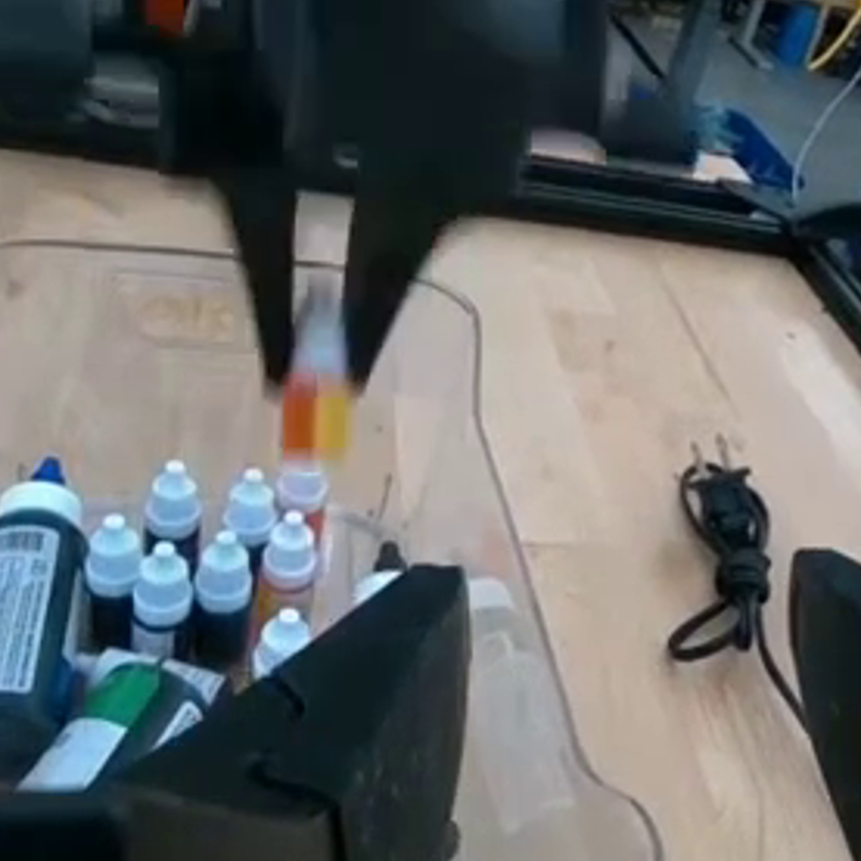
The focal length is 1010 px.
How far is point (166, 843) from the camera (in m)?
0.038
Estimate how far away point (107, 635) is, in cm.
31.7
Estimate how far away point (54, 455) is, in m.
0.387
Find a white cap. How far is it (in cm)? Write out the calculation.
Location: (225, 582)
Edges: (222, 533), (222, 613)
Span in pixels = 613 - 533 = 80 px
Actual span ~ 2.6 cm
Depth = focal length * actual span / span in pixels = 1010 * 2.6 / 80 = 32.8 cm
